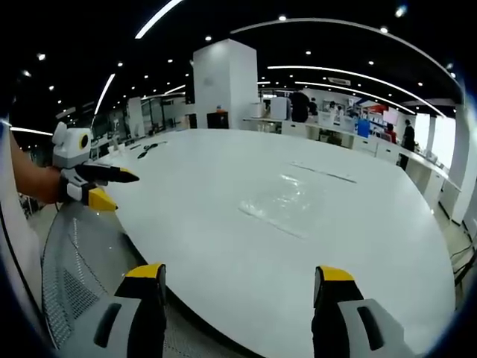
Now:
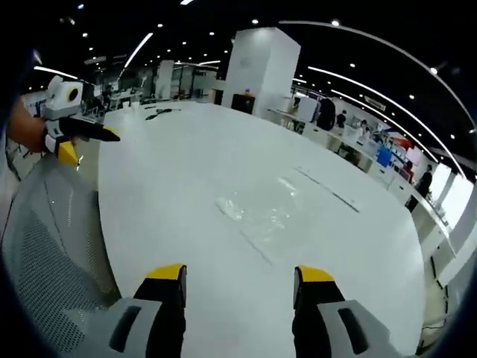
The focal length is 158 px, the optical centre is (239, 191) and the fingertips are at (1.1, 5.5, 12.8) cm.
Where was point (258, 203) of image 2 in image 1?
[272, 199]
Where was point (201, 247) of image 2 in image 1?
[243, 245]
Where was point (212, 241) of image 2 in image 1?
[249, 237]
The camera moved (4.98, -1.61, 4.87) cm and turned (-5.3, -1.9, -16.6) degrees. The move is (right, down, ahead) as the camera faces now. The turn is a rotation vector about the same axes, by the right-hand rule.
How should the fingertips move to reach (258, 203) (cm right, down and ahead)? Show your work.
Same point in image 1: (272, 199)
Lens distortion: small
Without the rotation = (272, 199) rotated by (5.3, 1.9, 16.6) degrees = (276, 194)
Parallax in x = 276 - 258 = 18 px
Pixels from centre = 276 - 239 = 37 px
Depth = (focal length × move right - pixels from centre × move ahead) / parallax = (158 × 4.98 - 37 × 4.87) / 18 = (786.84 - 180.19) / 18 = 606.65 / 18 = 33.7 cm
Right of the camera = (x - centre x) × depth / focal length = (258 - 239) × 33.7 / 158 = 4.1 cm
Down from the camera = (y - centre y) × depth / focal length = (203 - 191) × 33.7 / 158 = 2.6 cm
From the fingertips = (right, down, depth) - fingertips = (4.1, 2.6, 33.7) - (1.1, 5.5, 12.8) = (3.0, -2.9, 20.9) cm
Between the fingers? no
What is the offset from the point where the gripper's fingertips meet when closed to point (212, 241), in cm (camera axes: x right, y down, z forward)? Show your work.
Same point in image 1: (249, 237)
Lens distortion: small
Without the rotation = (249, 237) rotated by (5.3, 1.9, 16.6) degrees = (243, 223)
Parallax in x = 243 - 212 = 31 px
Pixels from centre = 243 - 239 = 4 px
Depth = (focal length × move right - pixels from centre × move ahead) / parallax = (158 × 4.98 - 4 × 4.87) / 31 = (786.84 - 19.48) / 31 = 767.36 / 31 = 24.8 cm
Right of the camera ≈ -4.5 cm
Down from the camera ≈ 8.2 cm
From the fingertips = (right, down, depth) - fingertips = (-4.5, 8.2, 24.8) - (1.1, 5.5, 12.8) = (-5.6, 2.7, 12.0) cm
Between the fingers? no
